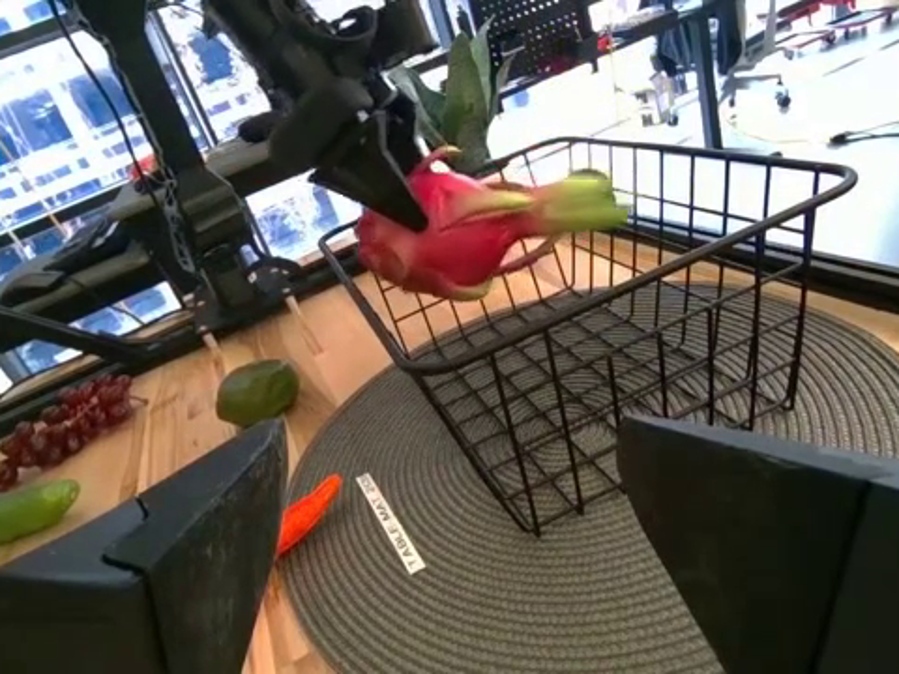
- the small white label horizontal side vs hand: Left.
- the orange carrot near (306, 512) distance from fingertips: 278 mm.
- the small white label height off gripper centerline, wrist view: Down: 174 mm.
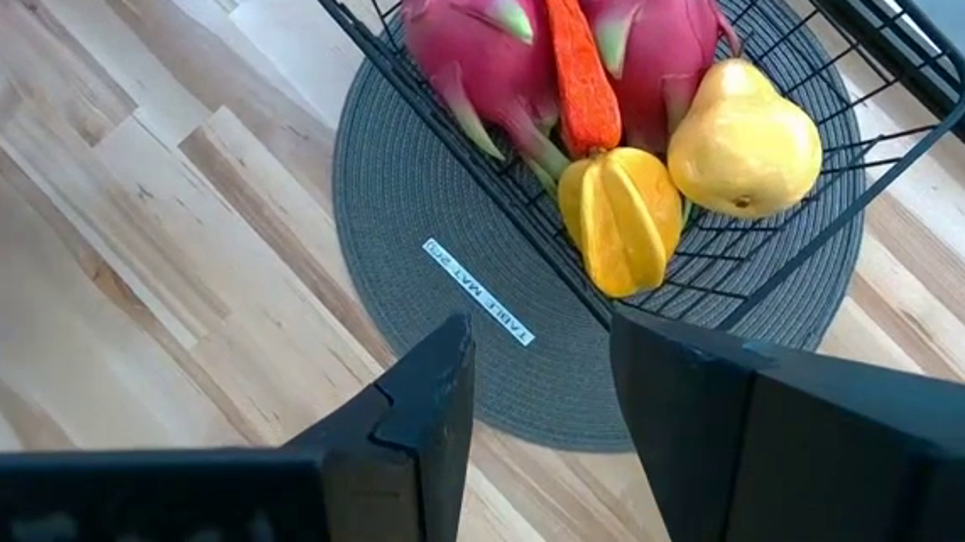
- the carrot horizontal side vs hand: Right.
- the white label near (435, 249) distance from fingertips: 275 mm.
- the carrot height off gripper centerline, wrist view: Up: 23 mm.
